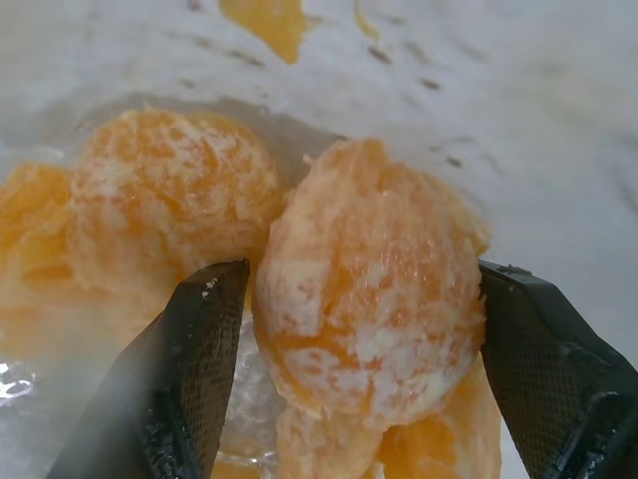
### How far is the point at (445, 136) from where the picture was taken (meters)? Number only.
0.093

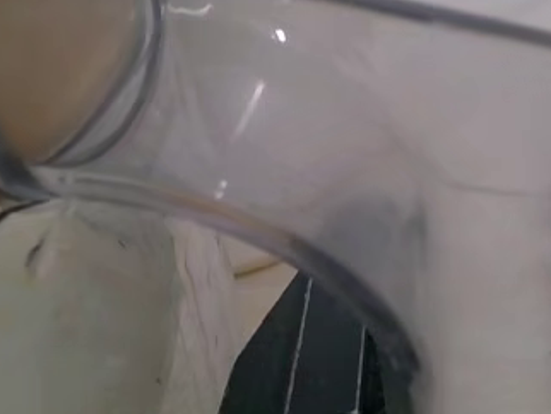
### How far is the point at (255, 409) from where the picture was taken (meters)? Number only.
0.063

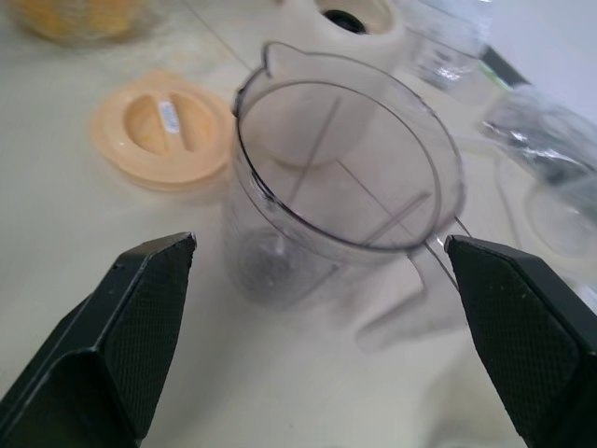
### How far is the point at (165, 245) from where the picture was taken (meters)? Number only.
0.086

